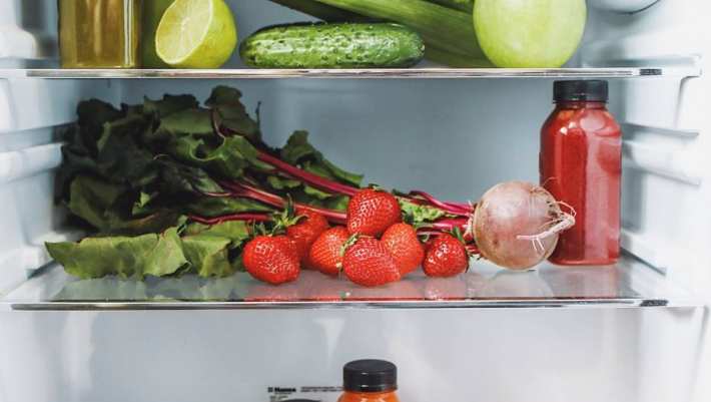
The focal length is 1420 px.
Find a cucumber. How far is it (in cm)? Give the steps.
Location: (333, 47)
Edge pixels: (239, 47), (424, 45)
Apparent size = sqrt((424 - 239)**2 + (47 - 45)**2) = 185 px
Real size ~ 14.9 cm
Depth = focal length * real size / apparent size = 1420 * 14.9 / 185 = 114.4 cm
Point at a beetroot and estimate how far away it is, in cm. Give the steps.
Location: (518, 225)
Edge pixels: (474, 233), (572, 215)
Apparent size = sqrt((572 - 474)**2 + (233 - 215)**2) = 100 px
Real size ~ 7.8 cm
Depth = focal length * real size / apparent size = 1420 * 7.8 / 100 = 110.8 cm
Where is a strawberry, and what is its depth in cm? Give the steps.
Location: (370, 263)
Edge pixels: (345, 252), (400, 277)
Apparent size = sqrt((400 - 345)**2 + (277 - 252)**2) = 60 px
Real size ~ 4.6 cm
Depth = focal length * real size / apparent size = 1420 * 4.6 / 60 = 108.9 cm
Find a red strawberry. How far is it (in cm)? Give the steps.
Location: (372, 213)
Edge pixels: (346, 221), (399, 205)
Apparent size = sqrt((399 - 346)**2 + (221 - 205)**2) = 55 px
Real size ~ 4.4 cm
Depth = focal length * real size / apparent size = 1420 * 4.4 / 55 = 113.6 cm
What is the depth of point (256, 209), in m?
1.20
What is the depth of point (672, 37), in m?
1.08
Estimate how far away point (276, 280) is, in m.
1.11
